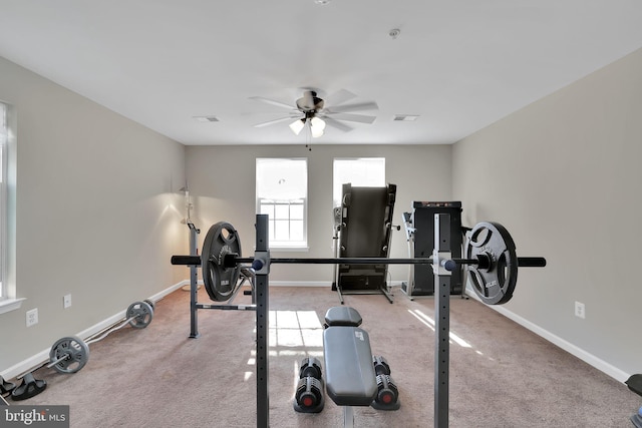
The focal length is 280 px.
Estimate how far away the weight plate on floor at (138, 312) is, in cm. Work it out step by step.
Endpoints: (140, 301), (140, 328)
Physical size ≈ 29.1 cm
Apparent size = 328 − 301 = 27 px
Distance from the camera = focal length × physical size / apparent size = 280 × 29.1 / 27 = 301.8 cm
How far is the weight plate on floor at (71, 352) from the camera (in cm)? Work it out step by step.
Endpoints: (49, 355), (89, 355)
Physical size ≈ 30.5 cm
Apparent size = 89 − 49 = 40 px
Distance from the camera = focal length × physical size / apparent size = 280 × 30.5 / 40 = 213.5 cm
